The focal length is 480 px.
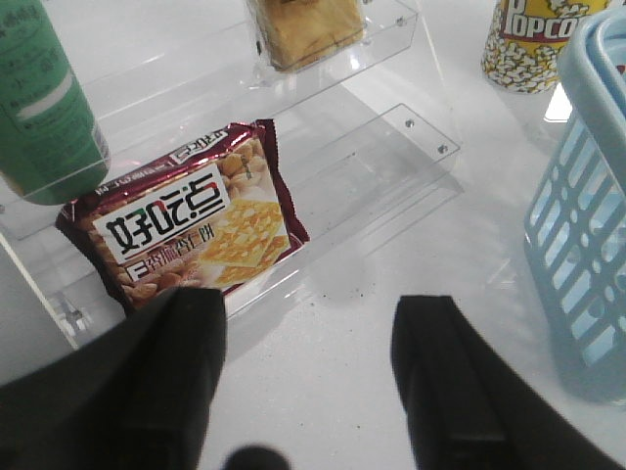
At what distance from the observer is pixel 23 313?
37.4 cm

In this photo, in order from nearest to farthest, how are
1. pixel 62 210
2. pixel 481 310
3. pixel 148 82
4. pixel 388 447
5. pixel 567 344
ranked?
pixel 62 210, pixel 388 447, pixel 567 344, pixel 481 310, pixel 148 82

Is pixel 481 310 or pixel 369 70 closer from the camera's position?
pixel 481 310

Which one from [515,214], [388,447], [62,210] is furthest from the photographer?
[515,214]

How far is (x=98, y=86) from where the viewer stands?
0.53 metres

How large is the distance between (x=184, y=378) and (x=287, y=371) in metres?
0.28

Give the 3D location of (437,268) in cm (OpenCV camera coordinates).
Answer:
(10.4, 4.6, 40.2)

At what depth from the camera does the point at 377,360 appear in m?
0.35

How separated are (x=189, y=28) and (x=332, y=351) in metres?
0.45

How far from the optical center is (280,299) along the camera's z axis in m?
0.38

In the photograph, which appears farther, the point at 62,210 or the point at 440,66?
the point at 440,66

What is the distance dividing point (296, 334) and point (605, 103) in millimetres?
250

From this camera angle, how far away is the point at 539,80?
513mm

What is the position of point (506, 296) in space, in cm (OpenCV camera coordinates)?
(15.4, 6.6, 38.7)

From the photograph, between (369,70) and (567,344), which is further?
(369,70)

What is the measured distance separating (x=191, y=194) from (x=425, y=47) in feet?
1.31

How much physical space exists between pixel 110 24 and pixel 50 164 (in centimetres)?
39.9

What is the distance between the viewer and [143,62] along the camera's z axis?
56.3cm

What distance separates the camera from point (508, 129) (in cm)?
49.8

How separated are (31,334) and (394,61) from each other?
45.7 centimetres

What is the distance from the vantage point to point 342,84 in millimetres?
541

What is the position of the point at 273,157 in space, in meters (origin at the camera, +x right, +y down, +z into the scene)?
(-0.028, -0.039, 0.336)

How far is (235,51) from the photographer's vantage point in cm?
57.6
